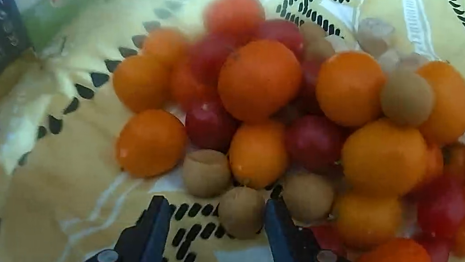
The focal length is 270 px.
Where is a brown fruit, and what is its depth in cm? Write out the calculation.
Position in the image: (241, 212)
Edge pixels: (237, 238), (243, 186)
Size in the image = sqrt((243 - 237)^2 + (238 - 186)^2) = 52 px
Physical size: about 2.4 cm
Distance from the camera = focal length * physical size / size in the image = 270 * 2.4 / 52 = 12.5 cm
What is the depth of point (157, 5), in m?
0.232
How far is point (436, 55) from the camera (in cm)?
16.3
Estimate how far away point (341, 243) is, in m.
0.105
